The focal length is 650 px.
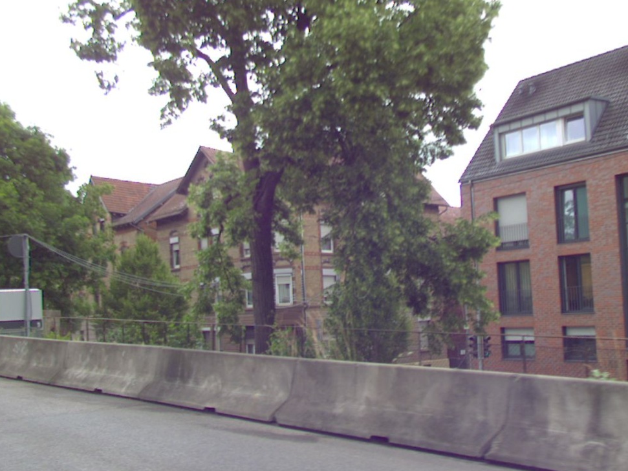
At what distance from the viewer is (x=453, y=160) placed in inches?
625

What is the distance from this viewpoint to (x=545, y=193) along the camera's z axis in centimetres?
2598

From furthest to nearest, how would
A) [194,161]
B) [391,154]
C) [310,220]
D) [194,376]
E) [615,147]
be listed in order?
[194,161] → [615,147] → [310,220] → [391,154] → [194,376]

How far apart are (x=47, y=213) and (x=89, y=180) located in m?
29.0

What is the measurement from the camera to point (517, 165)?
27.3 m

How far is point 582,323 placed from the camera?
2458cm

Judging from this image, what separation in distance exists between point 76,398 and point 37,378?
6.28ft

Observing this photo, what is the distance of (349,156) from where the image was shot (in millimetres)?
11377

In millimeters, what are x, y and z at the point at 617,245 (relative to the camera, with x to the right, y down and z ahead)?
(11351, 371, 23721)

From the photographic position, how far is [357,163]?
11.3m

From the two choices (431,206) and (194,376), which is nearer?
(194,376)

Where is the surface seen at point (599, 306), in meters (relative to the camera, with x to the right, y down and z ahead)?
(10.90, 2.64, 24.04)

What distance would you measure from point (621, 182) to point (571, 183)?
185 cm

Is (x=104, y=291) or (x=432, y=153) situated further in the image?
(x=104, y=291)

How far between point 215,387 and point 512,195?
69.0ft

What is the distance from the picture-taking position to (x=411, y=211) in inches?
477

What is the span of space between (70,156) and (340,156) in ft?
76.1

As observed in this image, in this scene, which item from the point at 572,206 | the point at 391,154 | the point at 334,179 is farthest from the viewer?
the point at 572,206

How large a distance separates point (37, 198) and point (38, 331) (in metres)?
13.1

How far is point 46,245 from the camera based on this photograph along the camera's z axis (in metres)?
27.6

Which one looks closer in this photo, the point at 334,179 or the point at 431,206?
the point at 334,179

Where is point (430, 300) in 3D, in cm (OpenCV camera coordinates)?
(253, 138, 1388)

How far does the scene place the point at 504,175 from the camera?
89.9 feet
